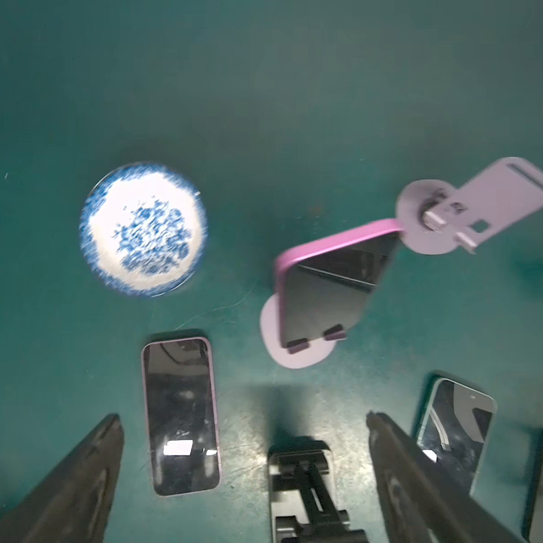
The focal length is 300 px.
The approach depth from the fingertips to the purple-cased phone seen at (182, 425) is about 14.9 centimetres.
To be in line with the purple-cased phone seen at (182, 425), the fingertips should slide 6.6 centimetres to the left.
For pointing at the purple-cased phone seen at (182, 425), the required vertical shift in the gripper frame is down.
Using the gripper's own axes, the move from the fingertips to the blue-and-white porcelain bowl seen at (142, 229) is 11.0 centimetres to the left, 2.9 centimetres down and 24.4 centimetres forward.
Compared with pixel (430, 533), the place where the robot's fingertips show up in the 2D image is higher.
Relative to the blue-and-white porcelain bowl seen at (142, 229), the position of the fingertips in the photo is lower.
